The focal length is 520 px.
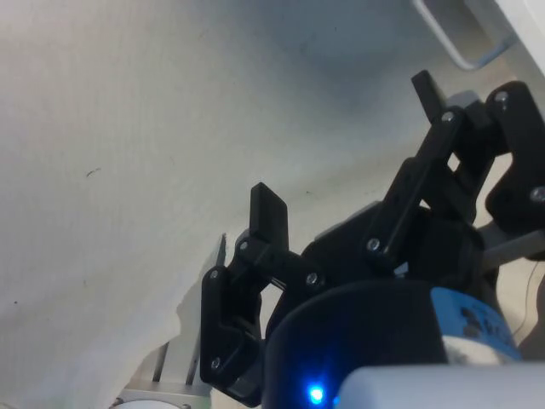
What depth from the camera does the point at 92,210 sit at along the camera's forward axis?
54.6cm

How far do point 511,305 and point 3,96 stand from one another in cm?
62.9

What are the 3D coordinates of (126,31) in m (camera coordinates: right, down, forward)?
(-0.140, -0.172, 0.494)

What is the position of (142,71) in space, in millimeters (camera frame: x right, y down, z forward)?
(-128, -139, 508)

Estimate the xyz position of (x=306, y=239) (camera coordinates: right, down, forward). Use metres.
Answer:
(0.037, 0.029, 0.596)

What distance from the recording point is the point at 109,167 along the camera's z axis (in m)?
0.534

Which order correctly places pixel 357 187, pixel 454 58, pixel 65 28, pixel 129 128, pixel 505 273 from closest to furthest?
pixel 454 58, pixel 65 28, pixel 129 128, pixel 357 187, pixel 505 273

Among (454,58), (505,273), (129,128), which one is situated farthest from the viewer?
(505,273)

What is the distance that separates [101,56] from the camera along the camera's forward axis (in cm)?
49.8

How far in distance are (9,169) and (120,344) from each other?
22.8cm

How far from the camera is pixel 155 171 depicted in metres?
0.543

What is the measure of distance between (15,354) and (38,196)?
189mm

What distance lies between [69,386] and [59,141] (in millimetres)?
288

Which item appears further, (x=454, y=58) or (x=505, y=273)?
(x=505, y=273)

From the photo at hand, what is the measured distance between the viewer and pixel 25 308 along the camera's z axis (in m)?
0.570

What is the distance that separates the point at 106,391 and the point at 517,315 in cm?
51.7

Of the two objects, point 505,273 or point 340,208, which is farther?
point 505,273

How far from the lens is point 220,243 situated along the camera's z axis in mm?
581

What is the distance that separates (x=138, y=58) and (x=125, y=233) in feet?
0.598

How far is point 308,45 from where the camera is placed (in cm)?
52.5

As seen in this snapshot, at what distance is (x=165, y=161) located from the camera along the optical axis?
541 millimetres

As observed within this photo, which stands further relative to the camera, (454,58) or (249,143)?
(249,143)

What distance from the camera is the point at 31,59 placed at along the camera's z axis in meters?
0.489
